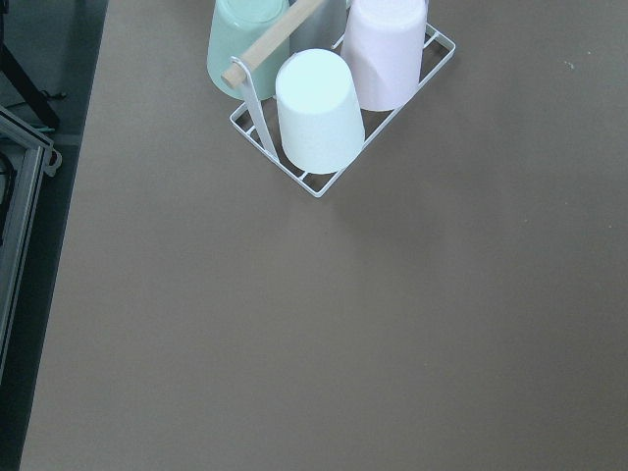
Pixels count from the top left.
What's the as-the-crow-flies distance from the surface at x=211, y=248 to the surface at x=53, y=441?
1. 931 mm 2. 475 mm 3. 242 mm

3

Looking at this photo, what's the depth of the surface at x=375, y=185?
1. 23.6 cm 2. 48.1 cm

2

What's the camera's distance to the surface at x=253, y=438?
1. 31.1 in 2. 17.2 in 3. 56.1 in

2

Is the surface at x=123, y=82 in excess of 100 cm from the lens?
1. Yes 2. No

2

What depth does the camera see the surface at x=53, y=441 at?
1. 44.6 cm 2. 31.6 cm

1

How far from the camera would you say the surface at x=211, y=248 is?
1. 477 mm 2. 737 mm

1

